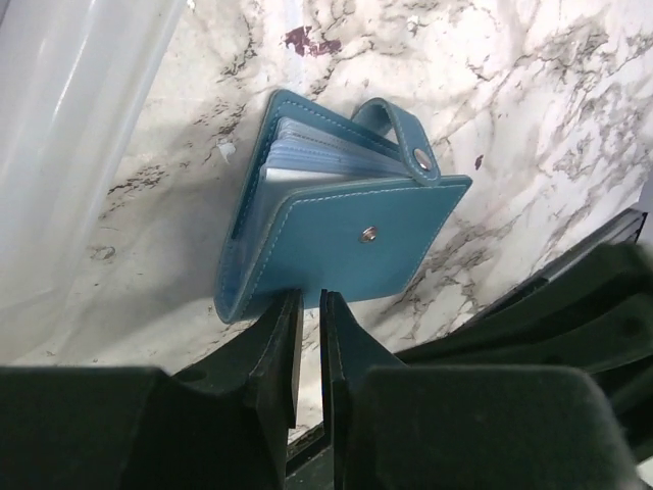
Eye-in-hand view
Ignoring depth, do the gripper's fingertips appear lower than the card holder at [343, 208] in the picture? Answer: Yes
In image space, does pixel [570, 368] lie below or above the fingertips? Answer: Below
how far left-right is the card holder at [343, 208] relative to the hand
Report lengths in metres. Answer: 0.011 m to the right
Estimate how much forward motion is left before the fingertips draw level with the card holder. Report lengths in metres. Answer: Around 0.018 m
